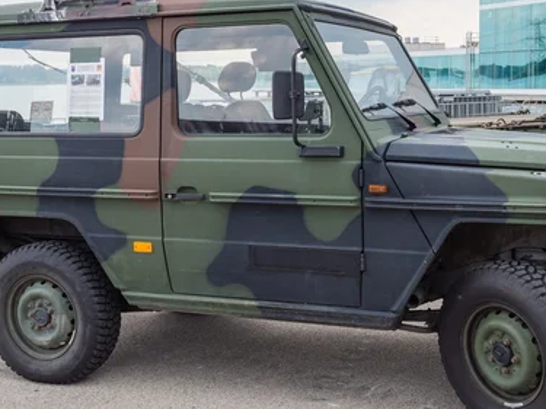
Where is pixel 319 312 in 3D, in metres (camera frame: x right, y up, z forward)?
(0.24, -0.54, 4.45)

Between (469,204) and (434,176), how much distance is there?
21cm

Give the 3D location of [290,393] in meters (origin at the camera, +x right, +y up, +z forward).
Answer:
(0.10, -1.03, 4.83)

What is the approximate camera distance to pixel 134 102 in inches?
187

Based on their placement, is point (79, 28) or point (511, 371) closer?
point (511, 371)

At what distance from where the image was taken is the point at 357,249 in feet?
14.3

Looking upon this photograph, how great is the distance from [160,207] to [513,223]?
72.8 inches

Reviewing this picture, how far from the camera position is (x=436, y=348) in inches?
217

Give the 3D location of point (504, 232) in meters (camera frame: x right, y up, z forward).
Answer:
(1.15, -0.14, 4.32)

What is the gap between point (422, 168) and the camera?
4168 millimetres

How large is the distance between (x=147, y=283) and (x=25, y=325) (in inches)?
32.2

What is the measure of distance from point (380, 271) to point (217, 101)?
1.23 metres

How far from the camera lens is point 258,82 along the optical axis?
4490 mm

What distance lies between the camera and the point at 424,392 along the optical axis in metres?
4.77

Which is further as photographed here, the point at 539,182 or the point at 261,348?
the point at 261,348

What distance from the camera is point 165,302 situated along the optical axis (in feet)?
15.8

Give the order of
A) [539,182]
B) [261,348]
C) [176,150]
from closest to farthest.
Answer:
[539,182]
[176,150]
[261,348]

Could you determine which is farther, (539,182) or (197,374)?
(197,374)

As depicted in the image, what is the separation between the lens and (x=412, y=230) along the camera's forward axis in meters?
4.22

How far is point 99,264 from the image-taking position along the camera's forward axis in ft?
16.5

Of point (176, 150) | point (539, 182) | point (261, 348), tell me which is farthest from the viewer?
point (261, 348)

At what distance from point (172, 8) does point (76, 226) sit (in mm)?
1321

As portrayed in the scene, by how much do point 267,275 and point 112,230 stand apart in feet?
3.04
